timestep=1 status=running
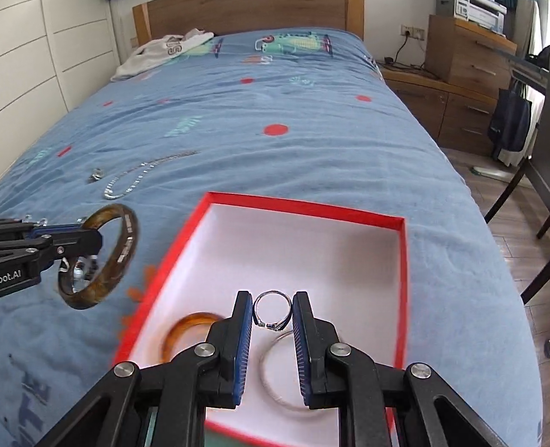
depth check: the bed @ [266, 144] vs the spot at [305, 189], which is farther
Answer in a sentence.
The bed @ [266, 144] is more distant.

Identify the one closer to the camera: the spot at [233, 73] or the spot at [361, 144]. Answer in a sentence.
That would be the spot at [361, 144].

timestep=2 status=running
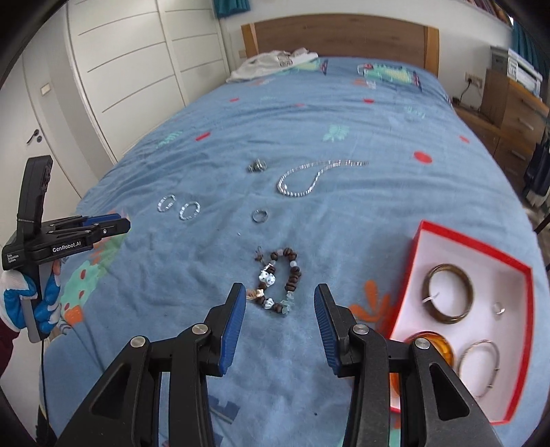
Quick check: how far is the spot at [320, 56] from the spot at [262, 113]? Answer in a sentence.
That's roughly 118.7 cm.

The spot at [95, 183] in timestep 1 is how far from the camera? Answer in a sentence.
I'd estimate 38.5 cm.

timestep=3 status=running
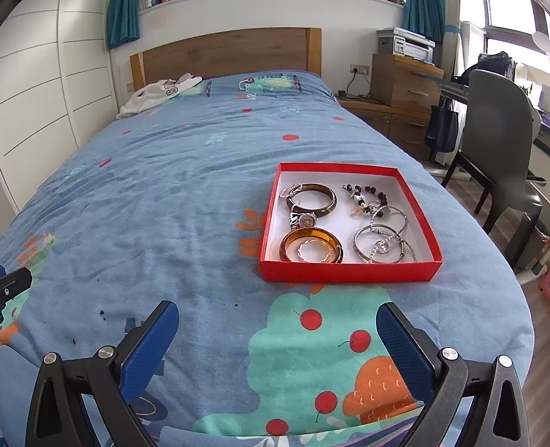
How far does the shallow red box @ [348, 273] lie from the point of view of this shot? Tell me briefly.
Looks like 22.7 cm.

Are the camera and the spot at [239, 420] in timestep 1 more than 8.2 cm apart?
yes

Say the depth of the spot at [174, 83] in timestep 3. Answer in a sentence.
I'd say 130.2 cm.

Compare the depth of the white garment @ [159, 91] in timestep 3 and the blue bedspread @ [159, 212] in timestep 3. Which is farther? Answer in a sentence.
The white garment is farther.

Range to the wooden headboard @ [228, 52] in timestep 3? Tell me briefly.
Roughly 142.4 cm from the viewpoint.

